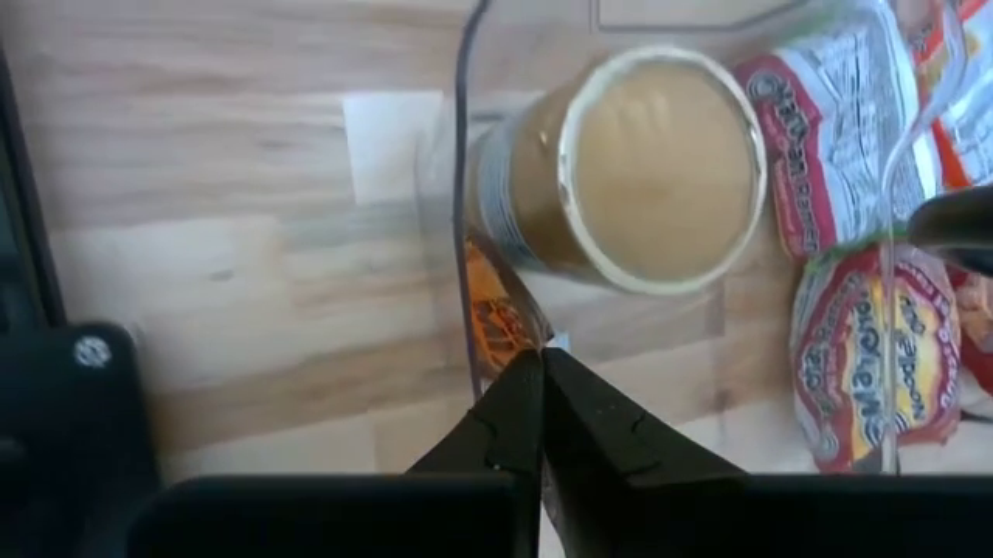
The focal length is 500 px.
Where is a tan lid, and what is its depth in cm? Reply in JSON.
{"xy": [660, 141], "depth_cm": 10.7}
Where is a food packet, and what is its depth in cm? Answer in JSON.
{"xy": [829, 86], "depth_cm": 22.6}
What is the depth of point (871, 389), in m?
0.25
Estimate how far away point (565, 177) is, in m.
0.10
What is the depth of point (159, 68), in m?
0.18
